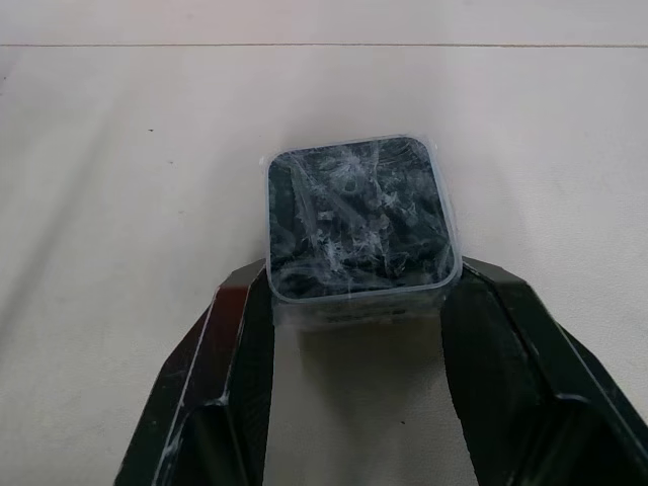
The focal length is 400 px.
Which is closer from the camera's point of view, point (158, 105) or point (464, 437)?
point (464, 437)

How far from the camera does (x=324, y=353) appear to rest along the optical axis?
94 mm

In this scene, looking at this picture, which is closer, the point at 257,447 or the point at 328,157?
the point at 257,447

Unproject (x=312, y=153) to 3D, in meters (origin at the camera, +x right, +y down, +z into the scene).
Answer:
(-0.002, -0.022, 0.099)

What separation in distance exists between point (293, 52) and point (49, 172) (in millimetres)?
100

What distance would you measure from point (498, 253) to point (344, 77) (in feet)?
0.29

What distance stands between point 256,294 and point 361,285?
22 mm

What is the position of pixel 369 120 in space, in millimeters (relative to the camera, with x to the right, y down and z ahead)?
(17, -42, 137)

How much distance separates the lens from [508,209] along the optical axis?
112 millimetres

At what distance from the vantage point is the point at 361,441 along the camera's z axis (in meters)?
0.09

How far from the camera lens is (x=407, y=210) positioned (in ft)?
0.29

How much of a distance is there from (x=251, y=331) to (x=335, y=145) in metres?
0.05

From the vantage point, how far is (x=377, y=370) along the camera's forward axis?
9.2 cm

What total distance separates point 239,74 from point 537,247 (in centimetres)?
12.1

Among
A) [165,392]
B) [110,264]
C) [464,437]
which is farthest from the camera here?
[110,264]

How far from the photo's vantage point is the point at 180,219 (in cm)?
12.3

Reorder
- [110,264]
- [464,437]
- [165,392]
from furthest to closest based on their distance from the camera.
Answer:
[110,264] → [464,437] → [165,392]

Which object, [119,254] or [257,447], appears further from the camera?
[119,254]

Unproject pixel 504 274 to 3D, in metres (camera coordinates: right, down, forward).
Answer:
(0.037, 0.007, 0.080)

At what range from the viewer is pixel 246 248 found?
113 millimetres

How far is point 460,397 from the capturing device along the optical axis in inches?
3.29

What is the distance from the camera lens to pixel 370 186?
0.304 ft

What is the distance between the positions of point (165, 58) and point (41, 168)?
0.214ft
